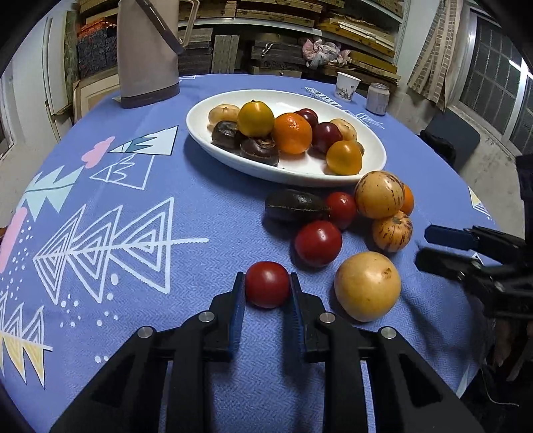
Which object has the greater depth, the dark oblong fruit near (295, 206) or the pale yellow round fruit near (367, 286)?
dark oblong fruit

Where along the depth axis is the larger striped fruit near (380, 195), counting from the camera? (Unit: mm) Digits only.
135

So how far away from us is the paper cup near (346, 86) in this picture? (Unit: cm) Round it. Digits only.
46

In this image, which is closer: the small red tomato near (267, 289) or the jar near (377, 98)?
small red tomato

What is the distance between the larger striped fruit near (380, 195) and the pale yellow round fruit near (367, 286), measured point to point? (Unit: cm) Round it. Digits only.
7

